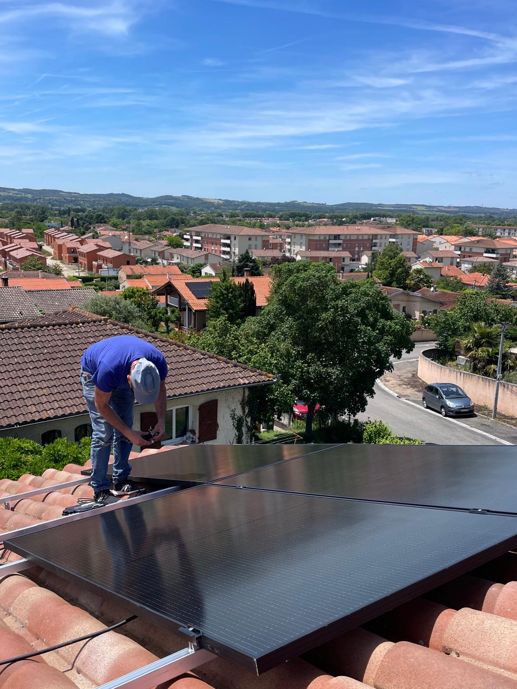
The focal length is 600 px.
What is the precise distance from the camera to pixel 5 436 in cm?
1474

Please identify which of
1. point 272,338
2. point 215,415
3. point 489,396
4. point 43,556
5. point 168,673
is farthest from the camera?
point 489,396

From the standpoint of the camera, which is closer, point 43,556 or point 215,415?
point 43,556

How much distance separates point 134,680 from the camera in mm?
2404

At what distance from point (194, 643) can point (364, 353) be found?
28.8m

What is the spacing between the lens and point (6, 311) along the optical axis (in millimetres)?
54906

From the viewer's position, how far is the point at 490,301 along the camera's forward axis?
200ft

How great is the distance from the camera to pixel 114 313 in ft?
178

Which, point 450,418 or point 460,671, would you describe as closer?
point 460,671

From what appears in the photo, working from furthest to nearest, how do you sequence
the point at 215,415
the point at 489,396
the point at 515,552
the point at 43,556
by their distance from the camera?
the point at 489,396 → the point at 215,415 → the point at 515,552 → the point at 43,556

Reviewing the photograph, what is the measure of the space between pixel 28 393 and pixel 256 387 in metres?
7.23

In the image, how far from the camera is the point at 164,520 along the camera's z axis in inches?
162

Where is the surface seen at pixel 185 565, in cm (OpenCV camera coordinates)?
(-39, 117, 317)

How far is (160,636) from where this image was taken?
3.32 metres

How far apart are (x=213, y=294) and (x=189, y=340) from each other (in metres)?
21.2

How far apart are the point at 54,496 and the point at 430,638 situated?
184 inches

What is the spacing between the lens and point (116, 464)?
612 cm

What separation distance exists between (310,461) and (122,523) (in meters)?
2.48

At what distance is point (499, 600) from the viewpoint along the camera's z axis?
11.5 feet

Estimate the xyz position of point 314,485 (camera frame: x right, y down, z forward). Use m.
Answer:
(0.45, 1.13, 4.84)

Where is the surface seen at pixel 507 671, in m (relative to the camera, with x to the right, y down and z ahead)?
(1.18, 1.54, 2.84)

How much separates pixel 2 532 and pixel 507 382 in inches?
1426

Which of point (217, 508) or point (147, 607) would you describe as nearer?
point (147, 607)
